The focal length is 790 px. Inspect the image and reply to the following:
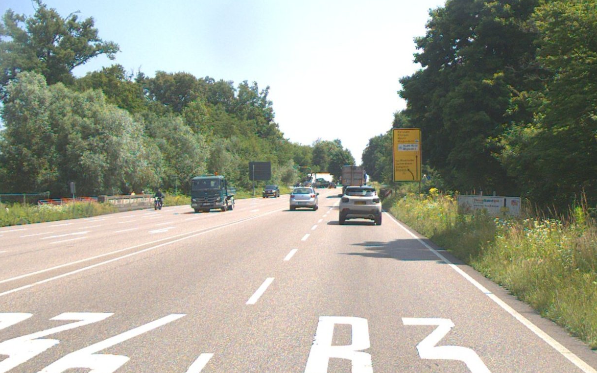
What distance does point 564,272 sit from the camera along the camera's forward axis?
10835mm

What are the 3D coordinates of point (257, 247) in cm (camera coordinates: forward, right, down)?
(1942, -98, 141)

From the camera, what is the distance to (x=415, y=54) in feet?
198

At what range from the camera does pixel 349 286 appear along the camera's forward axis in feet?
39.6

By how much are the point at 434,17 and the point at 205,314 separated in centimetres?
5332

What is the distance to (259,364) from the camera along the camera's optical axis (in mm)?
6901

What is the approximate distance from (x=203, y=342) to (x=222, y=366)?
104 centimetres

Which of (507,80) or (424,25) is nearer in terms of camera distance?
(507,80)

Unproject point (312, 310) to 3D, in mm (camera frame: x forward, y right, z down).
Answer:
(9959, 180, 1478)

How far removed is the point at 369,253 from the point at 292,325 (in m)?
9.27

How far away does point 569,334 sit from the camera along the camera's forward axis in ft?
26.5

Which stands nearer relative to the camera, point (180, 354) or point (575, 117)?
point (180, 354)

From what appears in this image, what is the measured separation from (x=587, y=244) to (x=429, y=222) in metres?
13.8

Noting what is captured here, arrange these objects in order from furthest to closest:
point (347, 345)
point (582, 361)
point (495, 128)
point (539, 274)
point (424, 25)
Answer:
point (424, 25) → point (495, 128) → point (539, 274) → point (347, 345) → point (582, 361)

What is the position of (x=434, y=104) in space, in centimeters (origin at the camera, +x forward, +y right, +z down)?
(5404, 941, -537)

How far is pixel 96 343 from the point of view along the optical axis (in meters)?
7.87

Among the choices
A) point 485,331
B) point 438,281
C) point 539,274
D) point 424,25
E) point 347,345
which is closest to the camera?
point 347,345

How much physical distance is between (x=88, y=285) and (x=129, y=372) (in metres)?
5.81

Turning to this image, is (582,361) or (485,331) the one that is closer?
(582,361)

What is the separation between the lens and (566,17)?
114 ft

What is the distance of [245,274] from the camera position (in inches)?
529

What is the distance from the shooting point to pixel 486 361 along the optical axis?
22.6 ft

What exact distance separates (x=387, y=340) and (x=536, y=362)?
1.56m
